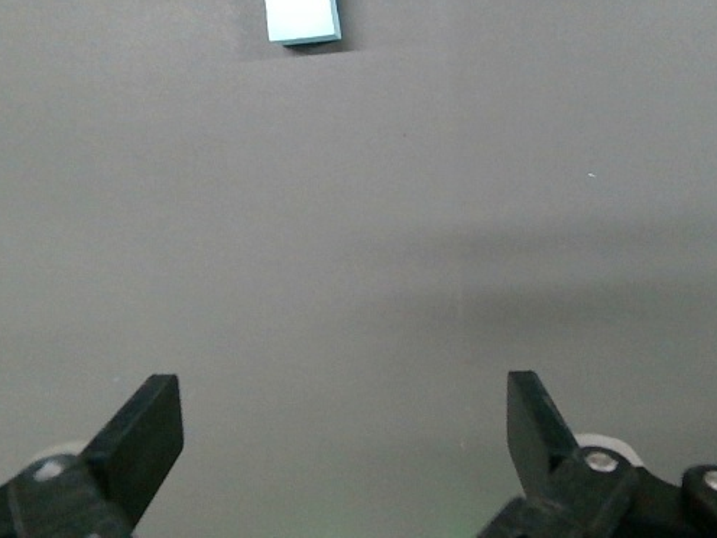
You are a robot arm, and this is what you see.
What distance along the pointing axis separates the jaws from the blue block at pixel x=301, y=9, in m? Digits only.
0.358

How far do I shift left or right to line up with the blue block at pixel x=301, y=9, in m? Digits only. Positive means right.
-0.063

Up-down offset from the TCP line to the blue block at pixel x=301, y=9, per the wrist camera, in m? Digits only. Positive means up.
0.201

